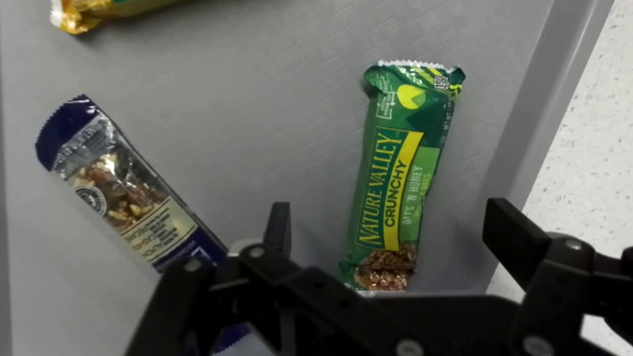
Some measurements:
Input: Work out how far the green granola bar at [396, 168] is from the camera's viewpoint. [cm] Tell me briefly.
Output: Roughly 18.2 centimeters from the viewpoint.
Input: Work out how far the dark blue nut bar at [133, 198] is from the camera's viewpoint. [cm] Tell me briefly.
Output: Roughly 18.9 centimeters from the viewpoint.
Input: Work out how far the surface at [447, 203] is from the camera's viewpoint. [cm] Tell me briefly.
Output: Roughly 21.9 centimeters from the viewpoint.
